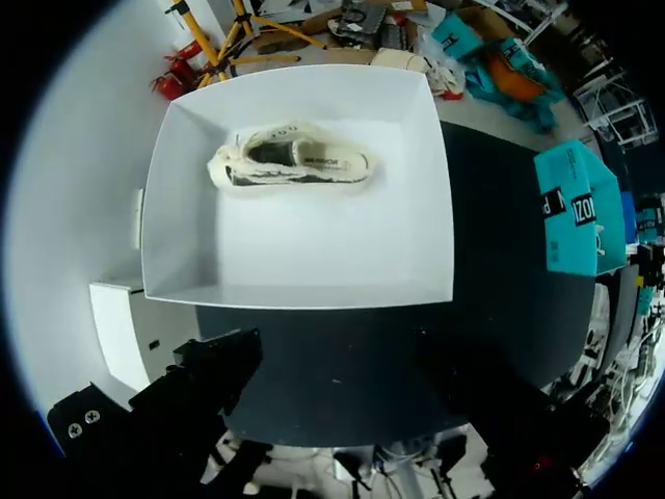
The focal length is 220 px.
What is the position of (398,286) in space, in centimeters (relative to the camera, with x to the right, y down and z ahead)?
(8.6, 4.4, 30.9)

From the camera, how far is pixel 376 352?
350mm

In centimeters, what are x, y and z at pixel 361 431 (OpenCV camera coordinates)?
(4.7, 37.3, 35.4)

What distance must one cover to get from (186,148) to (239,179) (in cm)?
11.7

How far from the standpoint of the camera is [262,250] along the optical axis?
33.6 cm

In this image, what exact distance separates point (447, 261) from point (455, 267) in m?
0.160

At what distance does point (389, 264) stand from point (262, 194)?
233 millimetres

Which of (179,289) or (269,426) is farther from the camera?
(269,426)

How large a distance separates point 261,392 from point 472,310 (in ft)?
1.425

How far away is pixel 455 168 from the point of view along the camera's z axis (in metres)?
0.348

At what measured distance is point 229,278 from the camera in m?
0.335

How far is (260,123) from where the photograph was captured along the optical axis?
1.043ft

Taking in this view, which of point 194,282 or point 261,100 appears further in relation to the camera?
point 194,282

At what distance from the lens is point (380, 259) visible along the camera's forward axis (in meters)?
0.338

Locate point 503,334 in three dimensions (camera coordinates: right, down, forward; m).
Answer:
(0.353, 0.168, 0.353)

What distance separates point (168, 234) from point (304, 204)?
218mm

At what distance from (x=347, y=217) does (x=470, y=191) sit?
0.242 m

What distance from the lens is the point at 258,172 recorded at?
0.266 meters

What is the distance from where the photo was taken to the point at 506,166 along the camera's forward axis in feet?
1.140

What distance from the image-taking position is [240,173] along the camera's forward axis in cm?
27.6

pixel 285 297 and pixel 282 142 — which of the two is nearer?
pixel 285 297
